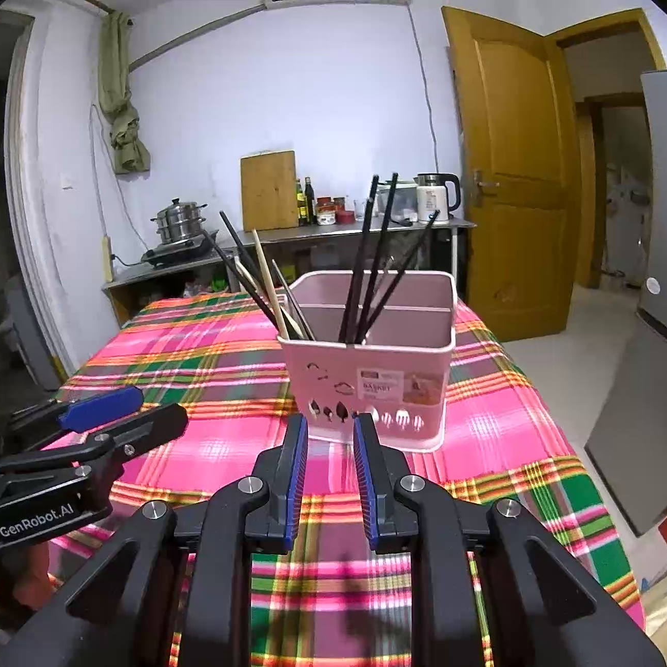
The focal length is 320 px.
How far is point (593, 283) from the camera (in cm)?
224.1
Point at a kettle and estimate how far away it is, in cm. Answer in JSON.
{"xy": [431, 186], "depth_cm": 119.4}
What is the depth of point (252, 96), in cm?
131.7
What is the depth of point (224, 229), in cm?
166.8
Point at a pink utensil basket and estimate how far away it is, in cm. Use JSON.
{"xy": [394, 376], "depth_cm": 24.4}
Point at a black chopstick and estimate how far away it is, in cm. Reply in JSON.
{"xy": [351, 309], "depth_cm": 22.5}
